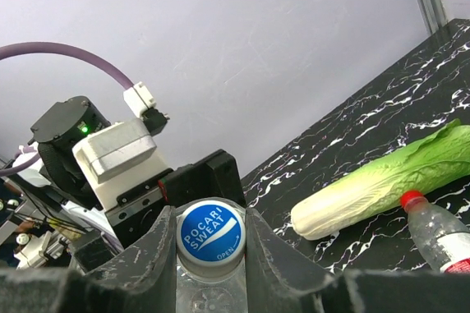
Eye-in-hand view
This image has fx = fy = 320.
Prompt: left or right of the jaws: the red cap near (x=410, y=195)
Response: right

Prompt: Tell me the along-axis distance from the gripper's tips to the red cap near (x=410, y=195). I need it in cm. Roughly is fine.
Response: 19

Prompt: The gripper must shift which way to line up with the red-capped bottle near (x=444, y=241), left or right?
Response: right

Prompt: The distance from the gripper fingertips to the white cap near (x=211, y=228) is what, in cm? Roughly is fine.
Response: 3

